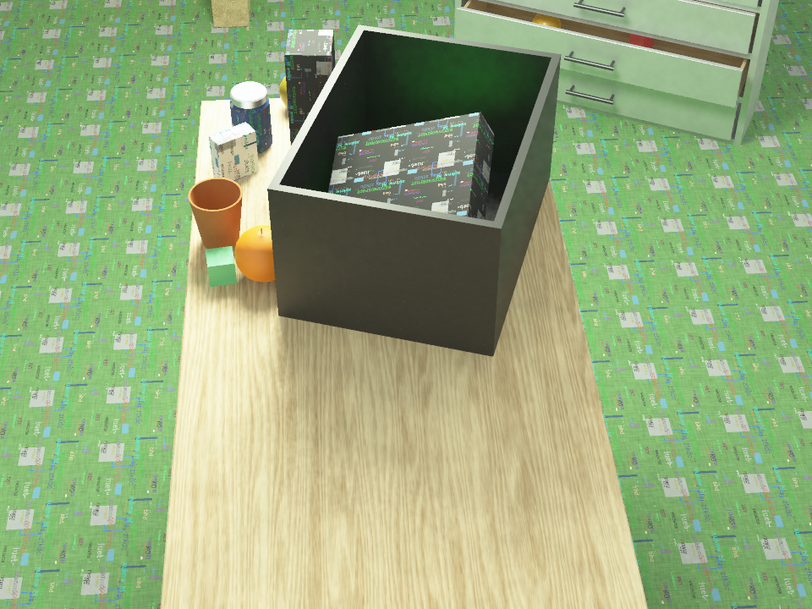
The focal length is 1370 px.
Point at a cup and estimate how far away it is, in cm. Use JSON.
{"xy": [217, 211], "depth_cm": 189.9}
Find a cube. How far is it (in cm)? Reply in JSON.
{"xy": [221, 266], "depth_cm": 188.8}
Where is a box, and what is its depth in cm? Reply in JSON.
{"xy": [234, 152], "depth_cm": 205.2}
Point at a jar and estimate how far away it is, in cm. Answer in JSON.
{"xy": [252, 111], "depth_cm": 207.5}
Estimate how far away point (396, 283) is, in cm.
176.6
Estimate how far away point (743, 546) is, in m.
2.51
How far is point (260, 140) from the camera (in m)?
2.11
